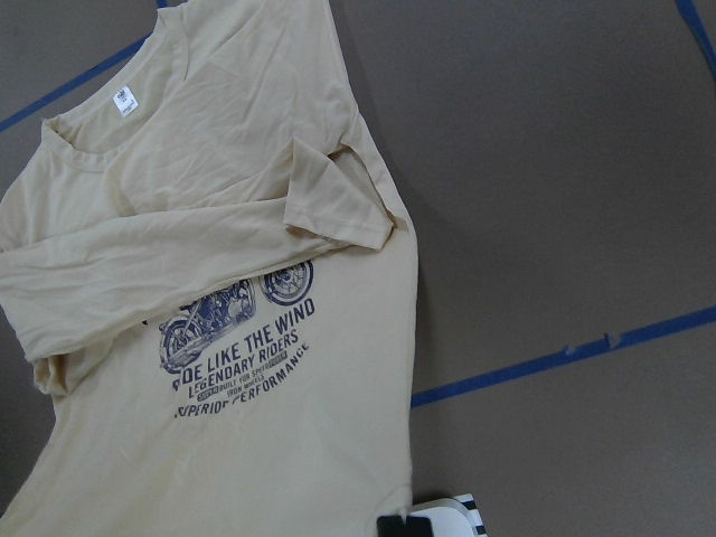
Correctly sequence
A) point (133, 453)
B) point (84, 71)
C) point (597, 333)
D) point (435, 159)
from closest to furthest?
point (597, 333), point (435, 159), point (133, 453), point (84, 71)

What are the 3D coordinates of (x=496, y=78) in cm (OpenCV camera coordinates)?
(10.6, -14.6, 40.2)

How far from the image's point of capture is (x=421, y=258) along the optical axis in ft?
1.376

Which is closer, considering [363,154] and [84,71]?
[363,154]

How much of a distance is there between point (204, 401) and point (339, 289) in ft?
0.529

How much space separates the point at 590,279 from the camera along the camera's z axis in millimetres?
382

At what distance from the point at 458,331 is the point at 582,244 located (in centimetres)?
11.4

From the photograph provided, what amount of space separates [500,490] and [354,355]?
0.503 feet

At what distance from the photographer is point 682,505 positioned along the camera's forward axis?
362 mm

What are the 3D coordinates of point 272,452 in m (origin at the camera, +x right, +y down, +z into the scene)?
(-0.071, 0.152, 0.424)

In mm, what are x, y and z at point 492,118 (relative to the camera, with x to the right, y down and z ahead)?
(104, -116, 403)

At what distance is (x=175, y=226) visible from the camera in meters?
0.480

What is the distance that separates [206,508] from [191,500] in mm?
18

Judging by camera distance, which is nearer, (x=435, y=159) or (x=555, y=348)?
(x=555, y=348)

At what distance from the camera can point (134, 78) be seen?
50.2 cm

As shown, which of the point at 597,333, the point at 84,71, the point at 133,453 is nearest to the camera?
the point at 597,333

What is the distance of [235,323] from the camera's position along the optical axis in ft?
1.521

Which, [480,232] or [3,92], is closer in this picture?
[480,232]

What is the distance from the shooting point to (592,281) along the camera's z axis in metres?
0.381

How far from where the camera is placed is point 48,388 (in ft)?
1.719

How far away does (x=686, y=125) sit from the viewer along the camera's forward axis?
1.192ft

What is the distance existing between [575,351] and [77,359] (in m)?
0.466

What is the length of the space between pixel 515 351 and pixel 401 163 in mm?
175
